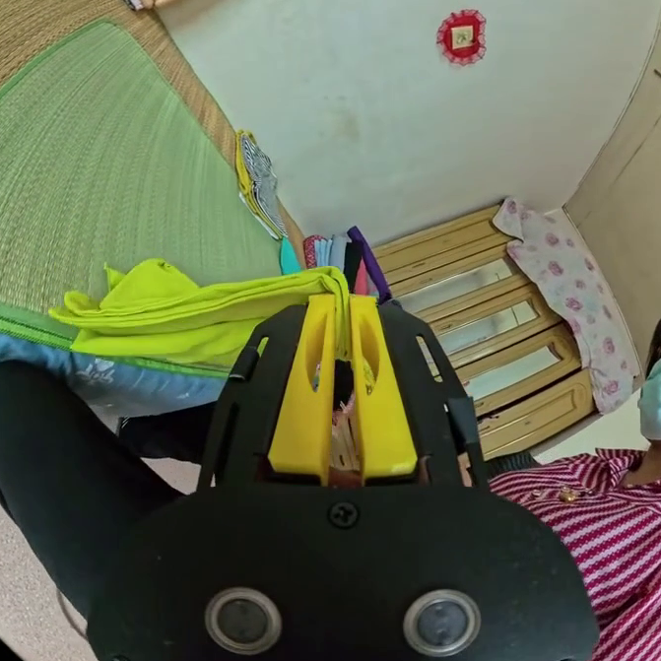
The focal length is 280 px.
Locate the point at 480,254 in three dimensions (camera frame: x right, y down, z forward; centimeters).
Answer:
(127.1, -62.8, 206.8)

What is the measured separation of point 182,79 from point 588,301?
2937mm

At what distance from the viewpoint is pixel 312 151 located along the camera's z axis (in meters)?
1.296

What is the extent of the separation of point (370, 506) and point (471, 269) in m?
2.412

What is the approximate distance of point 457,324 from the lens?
2.053 meters

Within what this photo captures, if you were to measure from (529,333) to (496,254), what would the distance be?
2.368 feet

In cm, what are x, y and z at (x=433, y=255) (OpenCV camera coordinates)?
(88.1, -63.0, 218.4)

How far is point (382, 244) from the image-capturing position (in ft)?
7.808

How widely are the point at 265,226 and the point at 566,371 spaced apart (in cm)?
233.8

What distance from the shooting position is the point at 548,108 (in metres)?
1.116

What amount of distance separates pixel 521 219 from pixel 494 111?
1.177 metres

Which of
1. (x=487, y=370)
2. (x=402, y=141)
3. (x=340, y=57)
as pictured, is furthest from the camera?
(x=487, y=370)

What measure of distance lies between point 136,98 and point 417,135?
4.791ft

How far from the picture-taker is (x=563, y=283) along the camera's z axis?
176.3 centimetres

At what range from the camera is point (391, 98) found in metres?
1.050

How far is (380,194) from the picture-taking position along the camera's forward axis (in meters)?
1.763

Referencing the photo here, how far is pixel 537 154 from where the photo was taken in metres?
1.568

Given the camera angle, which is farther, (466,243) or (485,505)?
(466,243)

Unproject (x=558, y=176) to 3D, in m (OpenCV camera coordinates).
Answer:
(2.290, -1.498, 1.896)

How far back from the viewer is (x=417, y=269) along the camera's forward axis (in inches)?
86.25

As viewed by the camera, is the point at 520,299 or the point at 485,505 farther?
the point at 520,299

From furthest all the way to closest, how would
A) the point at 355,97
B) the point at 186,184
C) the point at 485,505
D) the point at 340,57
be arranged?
the point at 355,97
the point at 340,57
the point at 186,184
the point at 485,505
